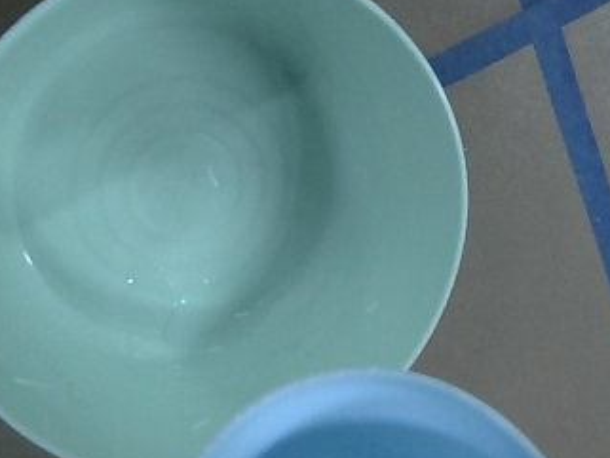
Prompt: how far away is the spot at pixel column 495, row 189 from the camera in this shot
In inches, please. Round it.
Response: 10 inches.

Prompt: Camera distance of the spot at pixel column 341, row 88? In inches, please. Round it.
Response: 8 inches.

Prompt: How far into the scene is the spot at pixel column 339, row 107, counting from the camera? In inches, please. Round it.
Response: 9 inches.

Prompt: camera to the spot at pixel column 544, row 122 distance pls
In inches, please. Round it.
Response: 10 inches.

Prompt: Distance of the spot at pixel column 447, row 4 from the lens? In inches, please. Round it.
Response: 9 inches.

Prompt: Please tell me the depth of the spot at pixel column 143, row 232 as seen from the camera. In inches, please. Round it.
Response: 9 inches.

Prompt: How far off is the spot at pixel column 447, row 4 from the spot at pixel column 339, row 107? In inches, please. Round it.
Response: 2 inches.

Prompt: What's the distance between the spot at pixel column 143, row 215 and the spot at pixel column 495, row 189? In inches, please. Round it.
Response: 4 inches.

